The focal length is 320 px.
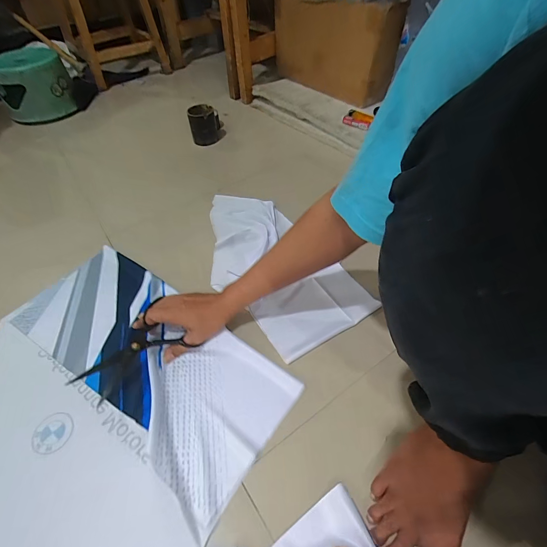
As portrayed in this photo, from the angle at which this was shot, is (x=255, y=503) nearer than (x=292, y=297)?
Yes

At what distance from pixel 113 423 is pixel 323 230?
0.428 m

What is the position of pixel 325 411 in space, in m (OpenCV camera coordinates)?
(0.079, 0.212, 0.490)

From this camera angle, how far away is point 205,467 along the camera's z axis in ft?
1.470

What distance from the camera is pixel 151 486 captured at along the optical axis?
43.3 cm

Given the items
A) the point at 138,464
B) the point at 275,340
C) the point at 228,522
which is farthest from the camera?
the point at 275,340

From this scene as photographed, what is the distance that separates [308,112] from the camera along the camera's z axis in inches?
40.09

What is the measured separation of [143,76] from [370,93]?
0.998m

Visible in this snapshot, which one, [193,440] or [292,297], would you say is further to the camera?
[292,297]

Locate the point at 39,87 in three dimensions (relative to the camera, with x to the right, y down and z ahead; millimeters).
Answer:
(-734, -584, 1002)

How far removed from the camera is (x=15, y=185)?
3.063 feet

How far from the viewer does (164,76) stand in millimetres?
1350

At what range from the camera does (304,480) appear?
1.454 feet

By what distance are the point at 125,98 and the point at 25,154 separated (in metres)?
0.446

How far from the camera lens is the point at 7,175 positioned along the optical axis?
3.036 ft

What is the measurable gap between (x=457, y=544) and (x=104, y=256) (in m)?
0.741

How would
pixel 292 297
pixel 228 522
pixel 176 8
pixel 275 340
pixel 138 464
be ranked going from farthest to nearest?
pixel 176 8, pixel 292 297, pixel 275 340, pixel 138 464, pixel 228 522

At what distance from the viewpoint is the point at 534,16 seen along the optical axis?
0.466 ft

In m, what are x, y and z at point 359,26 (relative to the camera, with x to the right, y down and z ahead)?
(0.252, -0.723, 0.936)

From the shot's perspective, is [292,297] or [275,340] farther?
[292,297]

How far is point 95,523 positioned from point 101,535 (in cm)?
1.7

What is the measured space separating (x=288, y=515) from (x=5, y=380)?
505 mm

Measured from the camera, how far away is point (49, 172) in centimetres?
96.8
